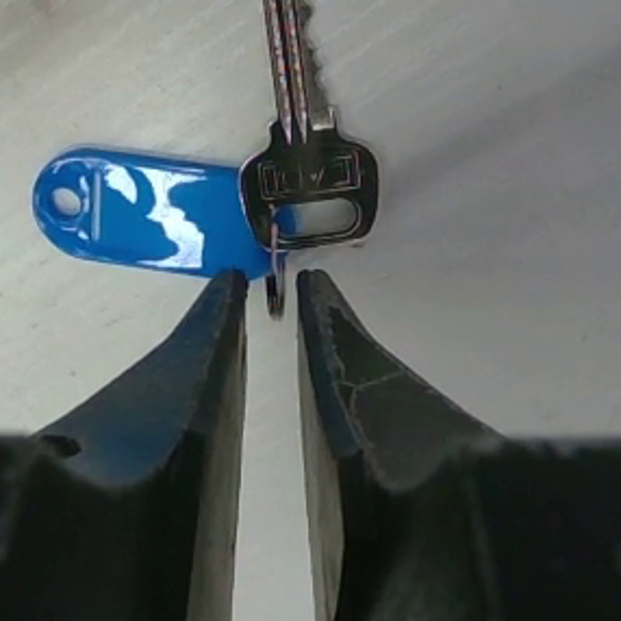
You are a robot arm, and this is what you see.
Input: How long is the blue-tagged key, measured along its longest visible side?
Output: roughly 1.6 in
